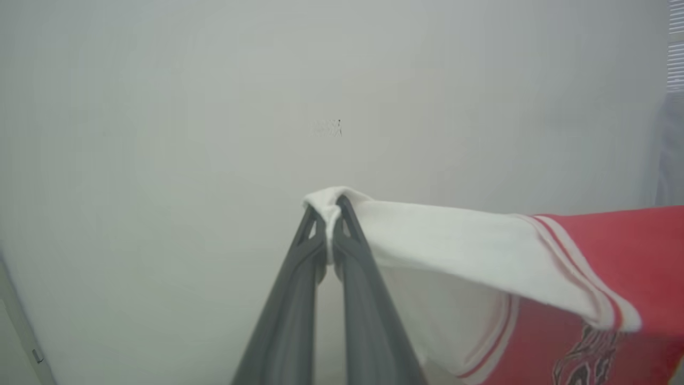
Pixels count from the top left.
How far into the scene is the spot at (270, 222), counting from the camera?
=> 61.0 centimetres
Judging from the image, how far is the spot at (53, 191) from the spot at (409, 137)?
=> 79.6 centimetres
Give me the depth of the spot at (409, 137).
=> 66.0 centimetres
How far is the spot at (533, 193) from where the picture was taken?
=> 75.6 centimetres
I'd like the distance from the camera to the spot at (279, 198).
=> 60.9 centimetres
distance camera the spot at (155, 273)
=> 57.2 centimetres
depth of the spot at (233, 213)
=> 59.1 centimetres
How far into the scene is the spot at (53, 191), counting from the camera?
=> 51.1 centimetres
